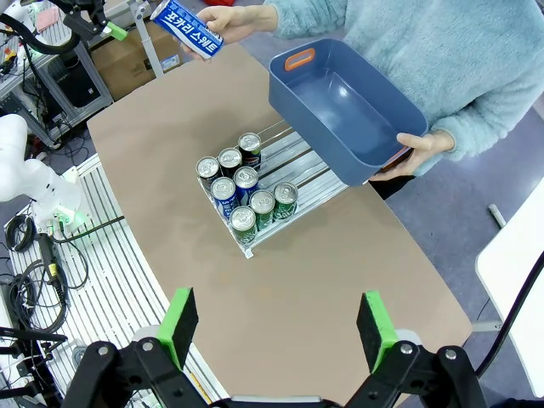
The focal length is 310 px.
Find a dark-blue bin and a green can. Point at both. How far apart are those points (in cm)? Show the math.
Dark-blue bin: at (342, 106), depth ≈ 60.9 cm
Green can: at (242, 217), depth ≈ 60.7 cm
Offset in the image plane ≈ 31.2 cm
Depth offset = 60.9 - 60.7 = 0.2 cm
Total distance = √(offset in the image plane² + depth offset²) = √(31.2² + 0.2²) = 31.2 cm
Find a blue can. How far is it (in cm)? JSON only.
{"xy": [223, 187], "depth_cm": 62.7}
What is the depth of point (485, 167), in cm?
184.7
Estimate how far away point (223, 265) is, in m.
0.714
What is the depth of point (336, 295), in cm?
69.1
